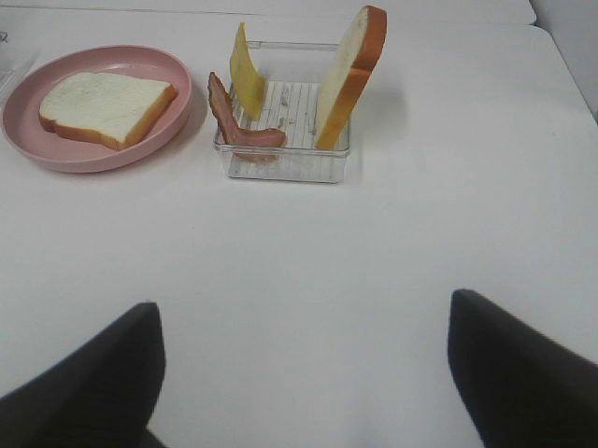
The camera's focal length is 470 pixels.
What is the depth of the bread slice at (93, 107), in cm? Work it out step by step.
Physical size ≈ 12.8 cm
Edges: (42, 99), (156, 118)
Size in pixels = √((156 - 42)² + (118 - 99)²) = 116 px
Distance from the camera = focal length · physical size / size in pixels = 470 · 12.8 / 116 = 51.9 cm
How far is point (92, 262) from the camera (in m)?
0.42
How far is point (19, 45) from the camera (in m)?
0.65
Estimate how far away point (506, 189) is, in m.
0.47
